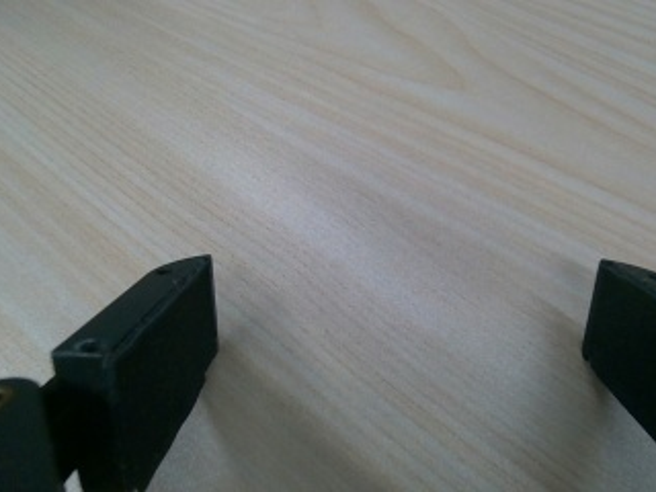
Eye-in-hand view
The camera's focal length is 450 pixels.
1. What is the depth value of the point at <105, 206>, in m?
0.124
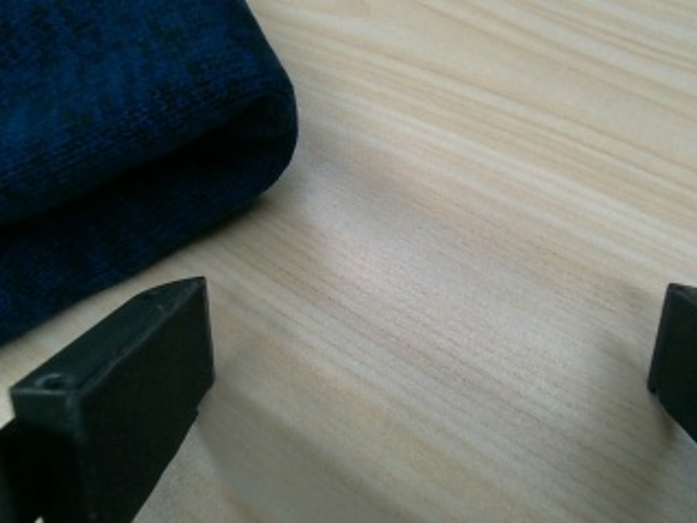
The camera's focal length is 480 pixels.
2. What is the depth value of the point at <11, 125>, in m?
0.107
